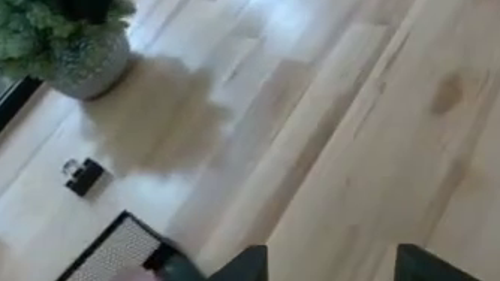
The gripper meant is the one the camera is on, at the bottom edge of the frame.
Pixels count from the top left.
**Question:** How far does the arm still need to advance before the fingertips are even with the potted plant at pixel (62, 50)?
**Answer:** Roughly 34.7 cm.

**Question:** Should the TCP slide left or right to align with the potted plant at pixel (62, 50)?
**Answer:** Left, that's it.

